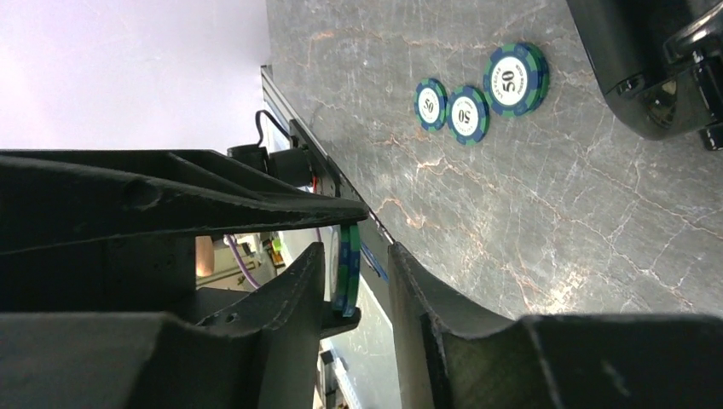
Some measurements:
**How far from point 624,80 is point 252,217?
1: 492mm
2: 216mm
3: 143mm
4: 326mm**
3

**between point 593,81 and point 21,240 which is further from camera
1: point 21,240
2: point 593,81**
2

**Checking: how far is point 652,377 from my camera right now?
1: 71mm
2: 47mm
3: 31mm**
3

**If I'm looking through this camera, how far away is point 624,218?
1: 114mm
2: 174mm
3: 264mm
4: 400mm**
2

